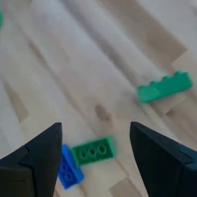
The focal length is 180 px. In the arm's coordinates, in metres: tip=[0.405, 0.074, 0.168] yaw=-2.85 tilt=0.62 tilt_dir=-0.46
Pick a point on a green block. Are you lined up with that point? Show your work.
Green block: pixel (165, 87)
Going straight down, the gripper lands at: (142, 116)
Gap right in the image ~ 0.031 m
Gap up in the image ~ 0.039 m
Image right, in the arm's axes = (cos(yaw), sin(yaw)) = (cos(-2.85), sin(-2.85)) = (-0.958, -0.287)
Image up, in the arm's axes = (-sin(yaw), cos(yaw)) = (0.287, -0.958)
Move = gap right * image right + gap up * image up = 0.031 * (-0.958, -0.287) + 0.039 * (0.287, -0.958) = (-0.019, -0.046) m
Goal = tip + move = (0.405, 0.074) + (-0.019, -0.046) = (0.386, 0.028) m
Length of the move = sqrt((-0.019)**2 + (-0.046)**2) = 0.050 m
Lined up (within 0.02 m)? 0.050 >= 0.02, so no
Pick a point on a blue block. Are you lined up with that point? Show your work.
Blue block: pixel (70, 167)
Going straight down, the gripper lands at: (142, 116)
Gap right in the image ~ -0.111 m
Gap up in the image ~ -0.085 m
Image right, in the arm's axes = (cos(yaw), sin(yaw)) = (cos(-2.85), sin(-2.85)) = (-0.958, -0.287)
Image up, in the arm's axes = (-sin(yaw), cos(yaw)) = (0.287, -0.958)
Move = gap right * image right + gap up * image up = -0.111 * (-0.958, -0.287) + (-0.085) * (0.287, -0.958) = (0.082, 0.113) m
Goal = tip + move = (0.405, 0.074) + (0.082, 0.113) = (0.487, 0.187) m
Length of the move = sqrt(0.082**2 + 0.113**2) = 0.140 m
Lined up (within 0.02 m)? 0.140 >= 0.02, so no
